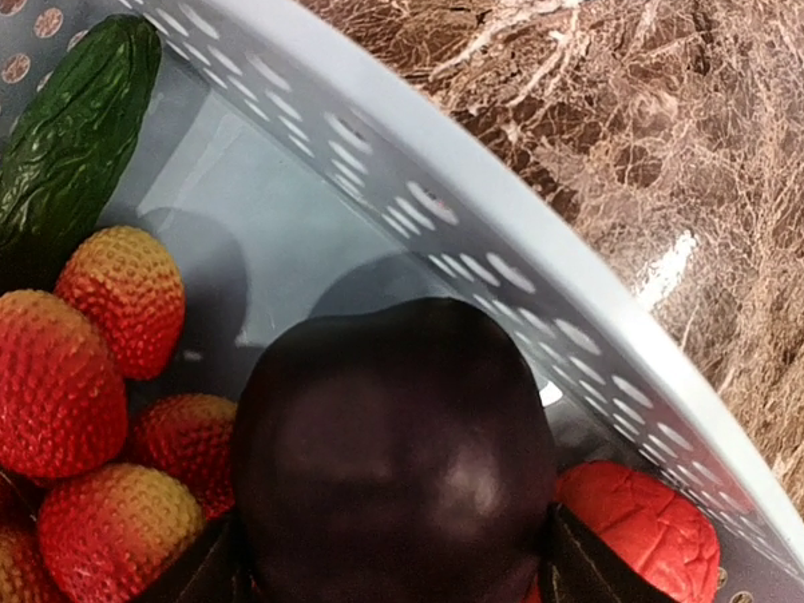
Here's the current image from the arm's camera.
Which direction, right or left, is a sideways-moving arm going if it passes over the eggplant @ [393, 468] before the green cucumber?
Left
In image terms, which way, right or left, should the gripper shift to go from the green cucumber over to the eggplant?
Right
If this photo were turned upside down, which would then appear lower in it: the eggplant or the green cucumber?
The green cucumber
